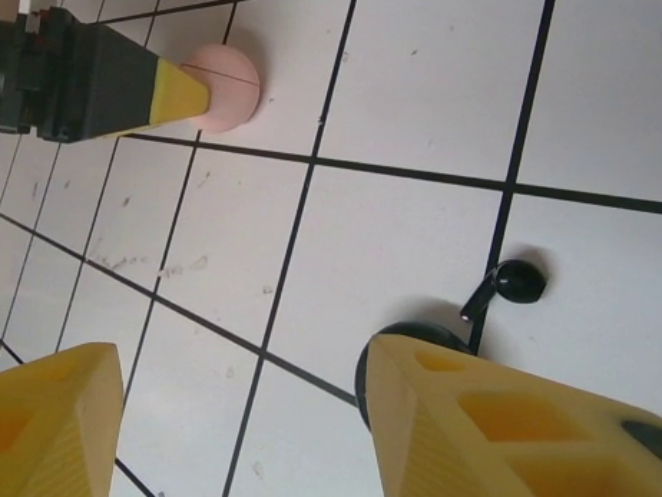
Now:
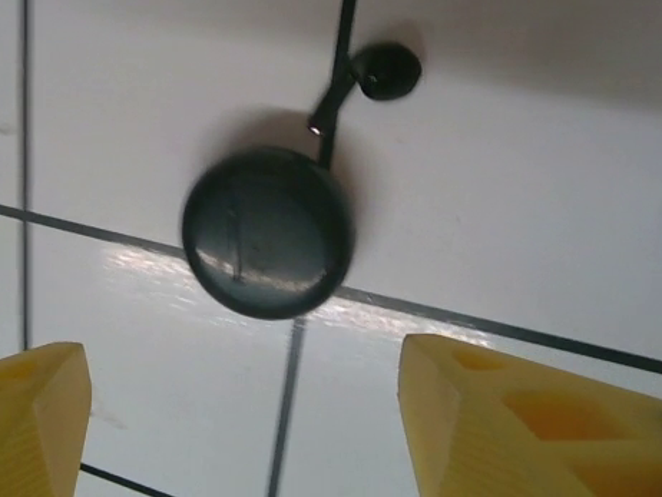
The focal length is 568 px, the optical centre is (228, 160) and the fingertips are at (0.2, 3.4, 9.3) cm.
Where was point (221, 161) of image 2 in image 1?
[389, 324]
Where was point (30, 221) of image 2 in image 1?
[265, 358]
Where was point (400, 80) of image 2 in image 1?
[527, 287]
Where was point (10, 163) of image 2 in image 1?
[264, 314]
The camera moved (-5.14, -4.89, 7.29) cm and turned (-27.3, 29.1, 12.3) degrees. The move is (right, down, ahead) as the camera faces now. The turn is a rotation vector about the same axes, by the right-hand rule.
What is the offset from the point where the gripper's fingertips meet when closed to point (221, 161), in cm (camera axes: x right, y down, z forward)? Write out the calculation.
In image 1: (389, 324)
Lens distortion: small
Without the rotation = (389, 324) rotated by (27.3, -29.1, -12.3) degrees = (91, 38)
Shift in x = 91 − 221 = -130 px
Pixels from centre = 91 − 228 = -137 px
Depth = (focal length × move right − pixels from centre × move ahead) ÷ shift = (568 × (-5.14) − (-137) × 7.29) ÷ (-130) = (-2919.52 − (-998.73)) ÷ (-130) = -1920.79 ÷ (-130) = 14.8 cm
Right of the camera = (x − centre x) × depth ÷ focal length = (221 − 228) × 14.8 ÷ 568 = -0.2 cm
Down from the camera = (y − centre y) × depth ÷ focal length = (161 − 160) × 14.8 ÷ 568 = 0.0 cm
Offset = (right, down, depth) − fingertips = (-0.2, 0.0, 14.8) − (0.2, 3.4, 9.3) = (-0.4, -3.4, 5.5) cm
Between the fingers? no
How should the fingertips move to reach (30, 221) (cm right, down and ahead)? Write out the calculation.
In image 1: (265, 358)
Lens distortion: small
Without the rotation = (265, 358) rotated by (27.3, -29.1, -12.3) degrees = (-25, 101)
Shift in y = 101 − 221 = -120 px
Pixels from centre = 101 − 160 = -59 px
Depth = (focal length × move down − pixels from centre × move ahead) ÷ shift = (568 × (-4.89) − (-59) × 7.29) ÷ (-120) = (-2777.52 − (-430.11)) ÷ (-120) = -2347.41 ÷ (-120) = 19.6 cm
Right of the camera = (x − centre x) × depth ÷ focal length = (30 − 228) × 19.6 ÷ 568 = -6.8 cm
Down from the camera = (y − centre y) × depth ÷ focal length = (221 − 160) × 19.6 ÷ 568 = 2.1 cm
Offset = (right, down, depth) − fingertips = (-6.8, 2.1, 19.6) − (0.2, 3.4, 9.3) = (-7.0, -1.3, 10.3) cm
Between the fingers? no
